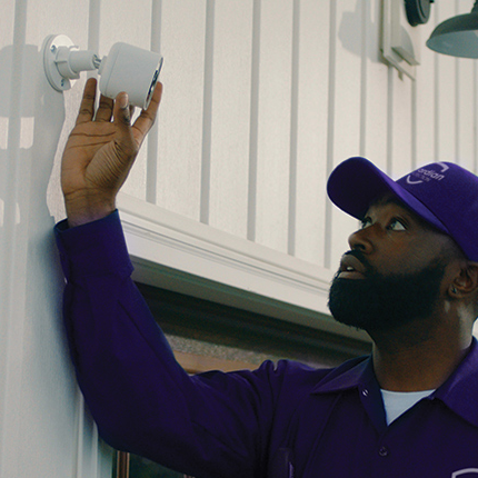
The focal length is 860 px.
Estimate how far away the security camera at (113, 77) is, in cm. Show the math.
Endpoints: (43, 56), (157, 81)
Real size ≈ 18.3 cm
Size in the image = √((157 − 43)² + (81 − 56)²) = 117 px
Depth = focal length × real size ÷ size in the image = 860 × 18.3 ÷ 117 = 134.5 cm
